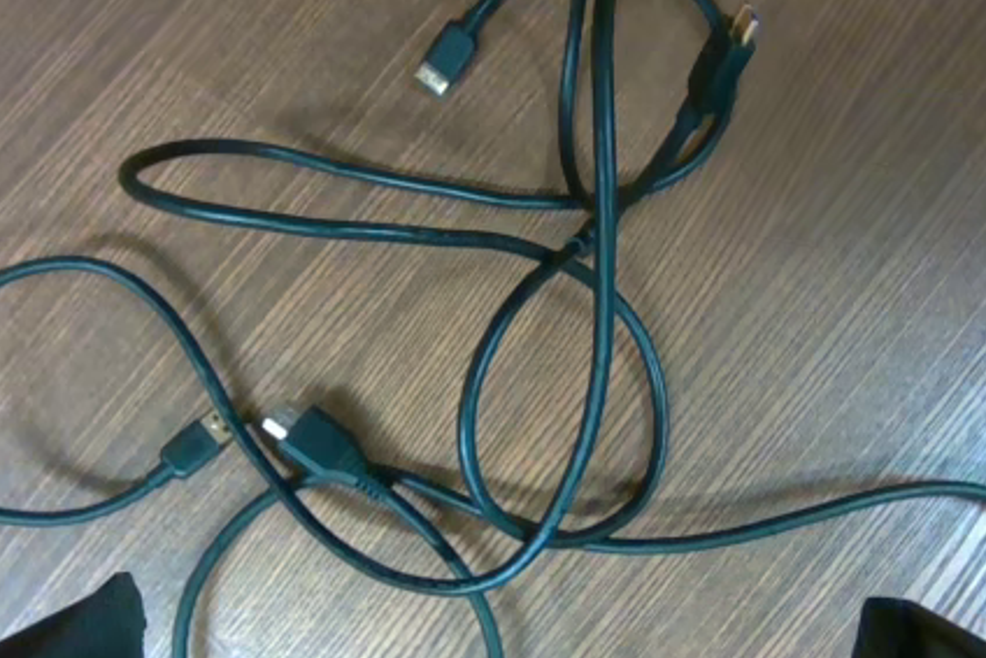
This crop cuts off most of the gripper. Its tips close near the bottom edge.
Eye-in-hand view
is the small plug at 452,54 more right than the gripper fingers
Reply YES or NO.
NO
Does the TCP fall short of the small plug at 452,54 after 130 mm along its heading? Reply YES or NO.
YES
